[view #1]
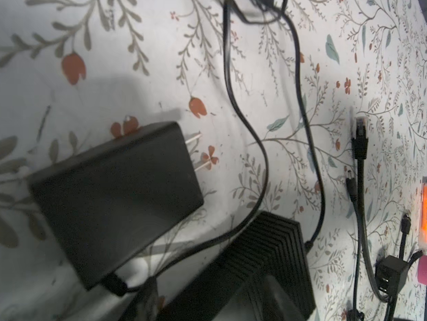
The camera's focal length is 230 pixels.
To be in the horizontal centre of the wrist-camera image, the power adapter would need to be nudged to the right.
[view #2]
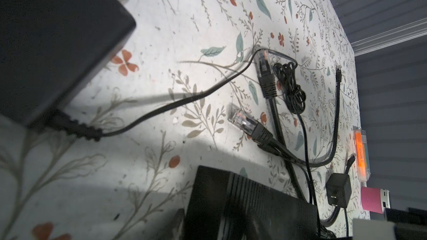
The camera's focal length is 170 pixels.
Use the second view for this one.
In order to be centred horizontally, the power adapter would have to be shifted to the left.
